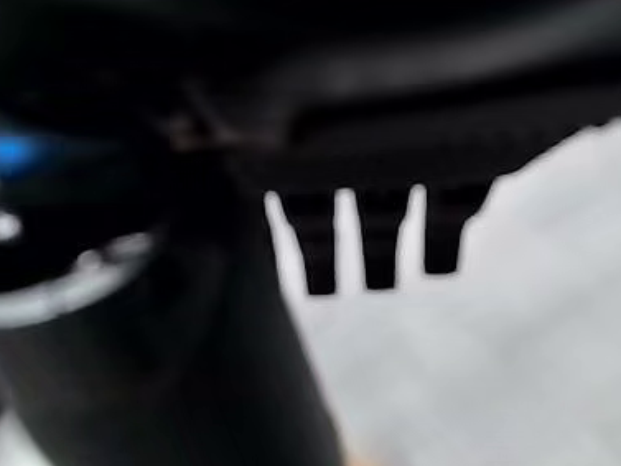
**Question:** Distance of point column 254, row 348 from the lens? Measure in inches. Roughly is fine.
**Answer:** About 3 in

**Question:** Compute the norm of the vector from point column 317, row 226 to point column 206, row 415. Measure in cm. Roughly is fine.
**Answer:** About 5 cm

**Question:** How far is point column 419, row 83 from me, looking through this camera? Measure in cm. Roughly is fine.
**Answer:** About 5 cm

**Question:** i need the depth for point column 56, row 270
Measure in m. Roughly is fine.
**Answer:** About 0.07 m

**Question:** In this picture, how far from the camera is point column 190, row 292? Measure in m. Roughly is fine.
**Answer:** About 0.06 m

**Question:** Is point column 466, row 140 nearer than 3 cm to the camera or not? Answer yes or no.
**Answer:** No

